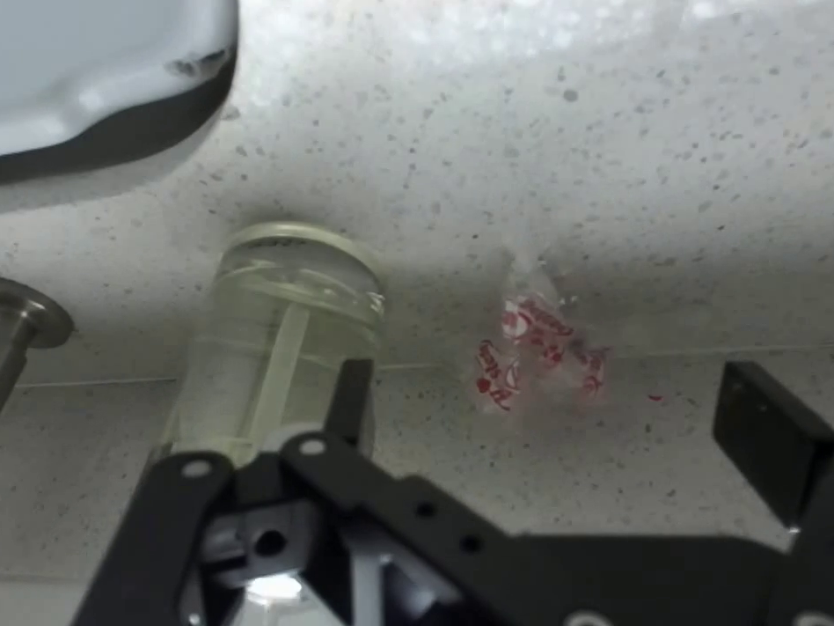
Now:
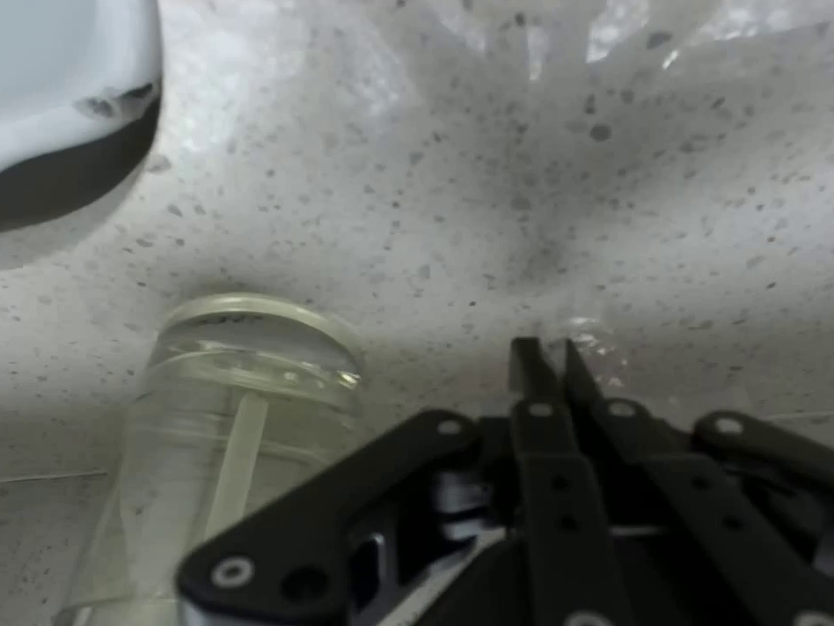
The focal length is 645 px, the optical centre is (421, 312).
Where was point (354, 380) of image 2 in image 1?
[378, 300]
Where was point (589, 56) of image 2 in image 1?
[558, 36]
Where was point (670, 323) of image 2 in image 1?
[640, 259]
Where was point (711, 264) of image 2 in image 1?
[669, 207]
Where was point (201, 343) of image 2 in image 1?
[256, 262]
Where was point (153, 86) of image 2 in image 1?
[226, 52]
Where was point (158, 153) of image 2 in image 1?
[231, 105]
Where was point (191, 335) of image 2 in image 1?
[248, 256]
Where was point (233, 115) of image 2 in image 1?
[288, 77]
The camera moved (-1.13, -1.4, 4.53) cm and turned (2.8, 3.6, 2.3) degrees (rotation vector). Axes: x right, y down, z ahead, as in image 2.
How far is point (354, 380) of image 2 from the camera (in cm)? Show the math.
Same point in image 1: (378, 300)
Lens distortion: small
Corrected for the turn = (378, 300) rotated by (-2.8, -3.6, -2.3) degrees = (337, 334)
Disparity in y = 334 - 380 = -46 px
Pixels from centre = 334 - 312 = 22 px
Depth = (focal length * move down - pixels from centre * move ahead) / disparity = (645 * (-1.4) - 22 * 4.53) / (-46) = (-903 - 99.66) / (-46) = -1002.66 / (-46) = 21.8 cm
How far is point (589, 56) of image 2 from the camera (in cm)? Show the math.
Same point in image 1: (558, 36)
Lens distortion: small
Corrected for the turn = (558, 36) rotated by (-2.8, -3.6, -2.3) degrees = (504, 71)
Disparity in x = 504 - 589 = -85 px
Pixels from centre = 504 - 421 = 83 px
Depth = (focal length * move right - pixels from centre * move ahead) / disparity = (645 * (-1.13) - 83 * 4.53) / (-85) = (-728.85 - 375.99) / (-85) = -1104.84 / (-85) = 13.0 cm
